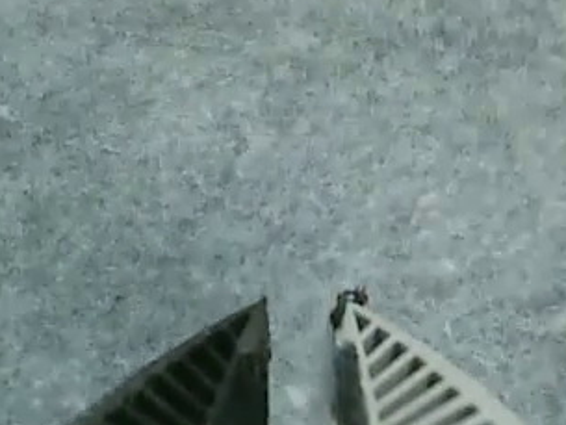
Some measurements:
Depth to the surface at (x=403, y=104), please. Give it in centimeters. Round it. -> 22 cm
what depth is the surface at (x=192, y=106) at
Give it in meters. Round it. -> 0.23 m
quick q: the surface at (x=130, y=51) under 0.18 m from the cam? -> no
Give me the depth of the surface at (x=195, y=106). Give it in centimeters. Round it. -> 23 cm
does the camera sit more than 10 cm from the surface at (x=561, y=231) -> yes
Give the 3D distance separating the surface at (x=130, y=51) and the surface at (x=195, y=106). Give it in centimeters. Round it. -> 3 cm
